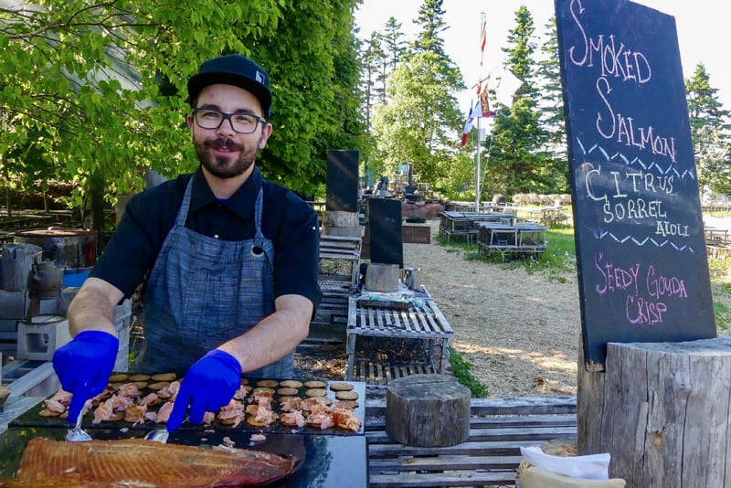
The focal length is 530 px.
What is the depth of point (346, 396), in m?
2.107
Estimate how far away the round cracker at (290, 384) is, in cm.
218.8
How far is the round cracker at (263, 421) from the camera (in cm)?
182.0
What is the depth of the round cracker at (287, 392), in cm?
210.4
